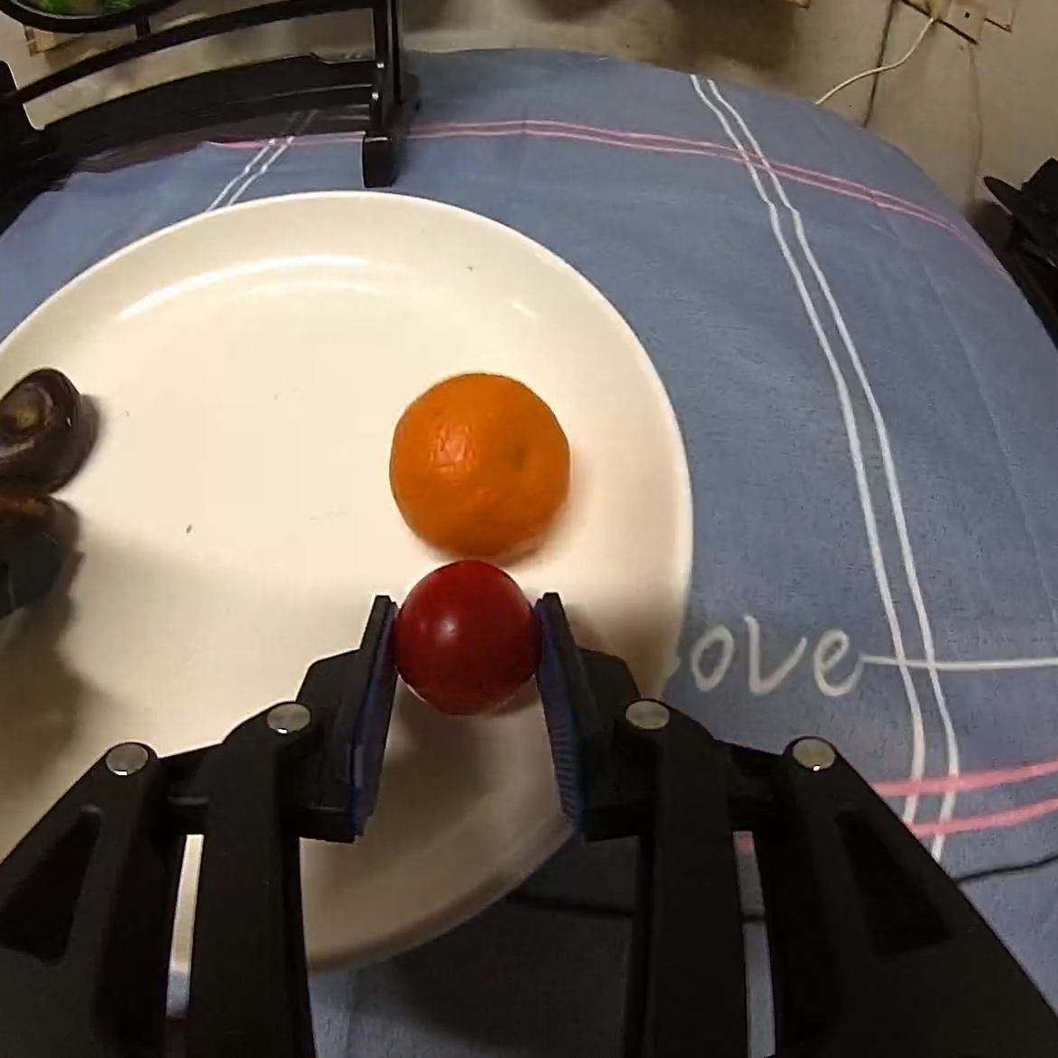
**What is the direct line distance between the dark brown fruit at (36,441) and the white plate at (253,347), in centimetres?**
about 8.7 cm

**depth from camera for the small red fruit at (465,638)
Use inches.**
about 3.9 in

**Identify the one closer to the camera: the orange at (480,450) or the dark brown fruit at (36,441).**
the orange

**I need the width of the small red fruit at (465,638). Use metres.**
about 0.029 m

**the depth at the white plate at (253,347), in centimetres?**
about 18.9 cm

